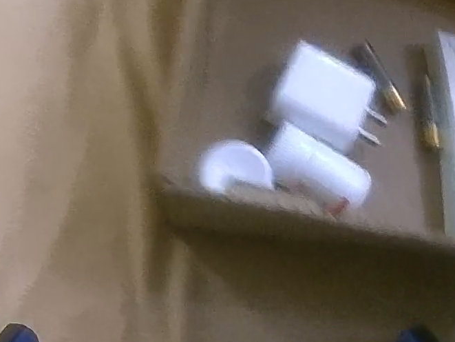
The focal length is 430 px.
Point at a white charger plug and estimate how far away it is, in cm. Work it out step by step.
Location: (323, 96)
Opposite edges: (280, 78), (365, 119)
Apparent span = √((365 − 280)² + (119 − 78)²) = 94 px
Physical span ≈ 4.4 cm
Distance = focal length × physical span ÷ apparent span = 430 × 4.4 ÷ 94 = 20.1 cm
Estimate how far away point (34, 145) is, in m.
0.197
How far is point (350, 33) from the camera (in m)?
0.225
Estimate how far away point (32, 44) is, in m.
0.208
